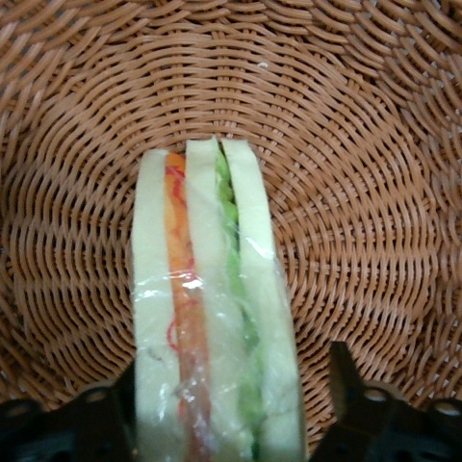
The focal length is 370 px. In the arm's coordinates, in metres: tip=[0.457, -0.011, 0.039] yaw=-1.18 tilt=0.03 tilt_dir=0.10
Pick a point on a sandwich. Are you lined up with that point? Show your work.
Sandwich: at (229, 377)
Spot straight below the gripper: (250, 355)
Gap right in the picture ≈ -0.002 m
Gap up in the picture ≈ 0.018 m (measured parallel to the ground, though from here the point appears below the landing spot)
Picture right, in the arm's axes = (cos(yaw), sin(yaw)) = (cos(-1.18), sin(-1.18)) = (0.381, -0.925)
Picture up, in the arm's axes = (-sin(yaw), cos(yaw)) = (0.925, 0.381)
Move = gap right × picture right + gap up × picture up = -0.002 × (0.381, -0.925) + 0.018 × (0.925, 0.381) = (0.016, 0.009) m
New position = tip + move = (0.457, -0.011) + (0.016, 0.009) = (0.473, -0.002) m
Length of the move = √(0.016² + 0.009²) = 0.018 m
Lined up (within 0.02 m)? 0.018 < 0.02, so yes
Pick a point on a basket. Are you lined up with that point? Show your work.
Basket: at (400, 192)
Spot straight below the gripper: (250, 355)
Gap right in the picture ≈ 0.073 m
Gap up in the picture ≈ 0.069 m
Picture right, in the arm's axes = (cos(yaw), sin(yaw)) = (cos(-1.18), sin(-1.18)) = (0.381, -0.925)
Picture up, in the arm's axes = (-sin(yaw), cos(yaw)) = (0.925, 0.381)
Move = gap right × picture right + gap up × picture up = 0.073 × (0.381, -0.925) + 0.069 × (0.925, 0.381) = (0.092, -0.041) m
New position = tip + move = (0.457, -0.011) + (0.092, -0.041) = (0.549, -0.052) m
Length of the move = √(0.092² + (-0.041)²) = 0.101 m
Lined up (within 0.02 m)? 0.101 ≥ 0.02, so no
